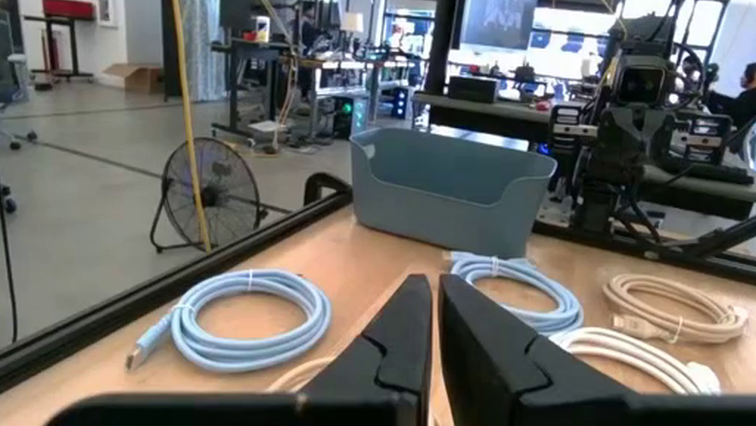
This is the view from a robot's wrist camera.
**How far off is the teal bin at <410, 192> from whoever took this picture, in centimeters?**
61.5 centimeters

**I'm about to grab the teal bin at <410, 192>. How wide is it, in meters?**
0.240 meters

